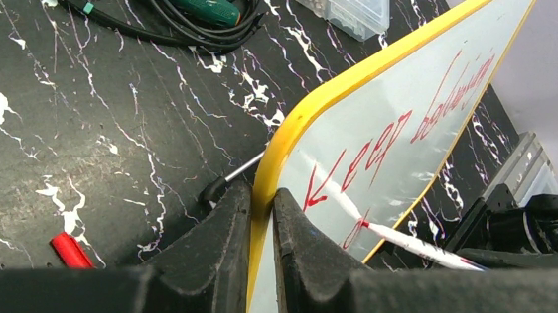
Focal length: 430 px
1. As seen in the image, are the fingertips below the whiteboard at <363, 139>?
yes
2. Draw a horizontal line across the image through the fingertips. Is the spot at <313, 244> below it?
yes
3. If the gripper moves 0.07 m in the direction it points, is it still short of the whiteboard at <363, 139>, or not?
no
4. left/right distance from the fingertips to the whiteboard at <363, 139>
0.044 m right
